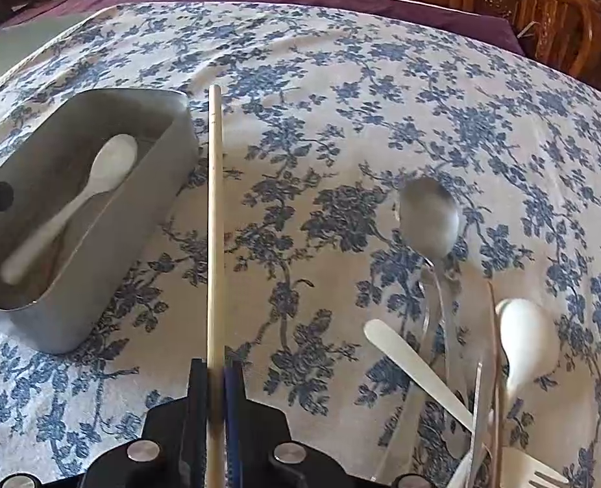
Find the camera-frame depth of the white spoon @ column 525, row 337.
Depth: 20.0 cm.
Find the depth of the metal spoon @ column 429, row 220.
Depth: 24.1 cm.
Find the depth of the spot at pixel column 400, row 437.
Depth: 18.3 cm.
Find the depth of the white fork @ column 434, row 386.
Depth: 19.6 cm.
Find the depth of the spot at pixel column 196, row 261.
Depth: 24.9 cm.
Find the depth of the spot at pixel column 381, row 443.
Depth: 18.3 cm.
